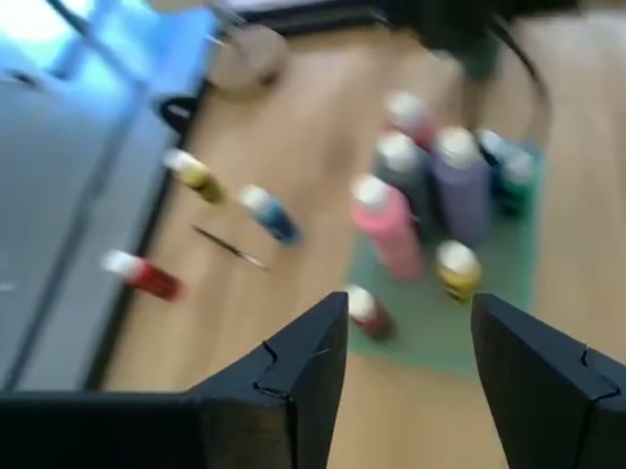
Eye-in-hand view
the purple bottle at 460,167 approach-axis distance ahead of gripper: 274 mm
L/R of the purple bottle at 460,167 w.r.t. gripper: right
